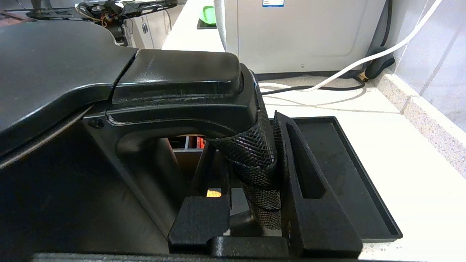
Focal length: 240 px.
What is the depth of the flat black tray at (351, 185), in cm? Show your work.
Actual size ≈ 24.0 cm
Endpoints: (313, 117), (383, 241)
Size in the image = √((383 − 313)² + (241 − 117)²) = 142 px
Distance = focal length × actual size ÷ size in the image = 240 × 24.0 ÷ 142 = 40.6 cm
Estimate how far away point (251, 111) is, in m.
0.083
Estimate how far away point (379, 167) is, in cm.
39.1
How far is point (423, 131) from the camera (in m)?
0.438
